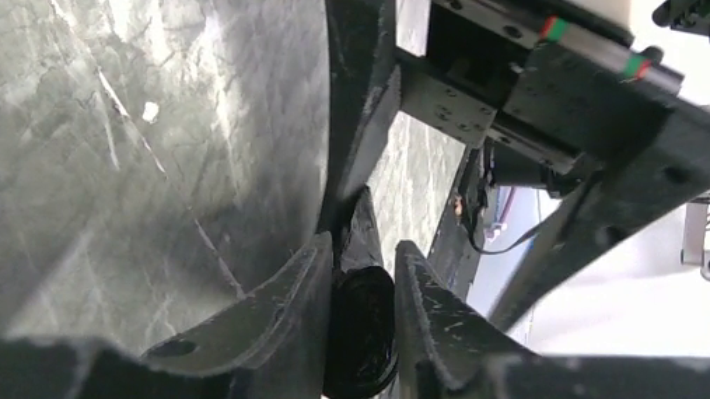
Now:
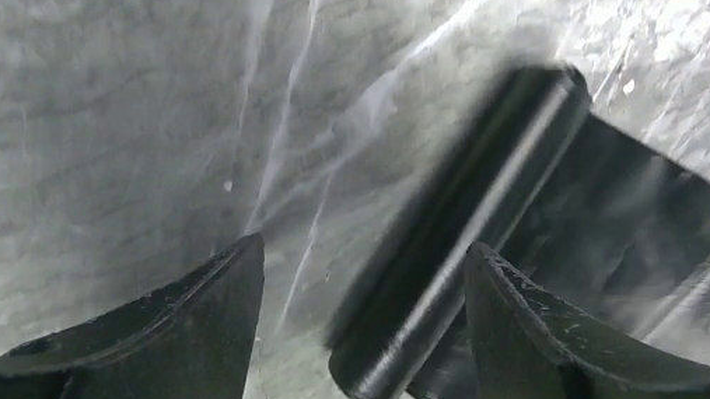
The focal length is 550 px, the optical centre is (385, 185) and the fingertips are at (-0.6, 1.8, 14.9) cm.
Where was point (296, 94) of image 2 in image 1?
out of view
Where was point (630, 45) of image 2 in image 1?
[104, 78]
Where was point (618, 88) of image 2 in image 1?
[137, 124]
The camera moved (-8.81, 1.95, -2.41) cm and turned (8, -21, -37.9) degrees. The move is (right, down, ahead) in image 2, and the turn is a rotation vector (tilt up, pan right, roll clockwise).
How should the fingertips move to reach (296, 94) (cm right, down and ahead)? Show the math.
In image 1: out of view, so can't triangulate
Estimated depth ≈ 14.1 cm
Right of the camera = (x - centre x) × depth / focal length = (296 - 385) × 14.1 / 550 = -2.3 cm
Down from the camera = (y - centre y) × depth / focal length = (94 - 185) × 14.1 / 550 = -2.3 cm
From the fingertips = (right, down, depth) - fingertips = (-2.3, -2.3, 14.1) - (-0.6, 1.8, 14.9) = (-1.7, -4.1, -0.8) cm
Between the fingers? no
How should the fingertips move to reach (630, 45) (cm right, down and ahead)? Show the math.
In image 1: (104, 78)
Lens distortion: small
Without the rotation = (104, 78) rotated by (-8, 21, 37.9) degrees = (403, 85)
Parallax in x = 403 - 630 = -227 px
Pixels from centre = 403 - 385 = 18 px
Depth = (focal length × move right - pixels from centre × move ahead) / parallax = (550 × (-8.81) - 18 × (-2.41)) / (-227) = (-4845.5 - (-43.38)) / (-227) = -4802.12 / (-227) = 21.2 cm
Right of the camera = (x - centre x) × depth / focal length = (630 - 385) × 21.2 / 550 = 9.4 cm
Down from the camera = (y - centre y) × depth / focal length = (45 - 185) × 21.2 / 550 = -5.4 cm
From the fingertips = (right, down, depth) - fingertips = (9.4, -5.4, 21.2) - (-0.6, 1.8, 14.9) = (10.0, -7.2, 6.3) cm
Between the fingers? no
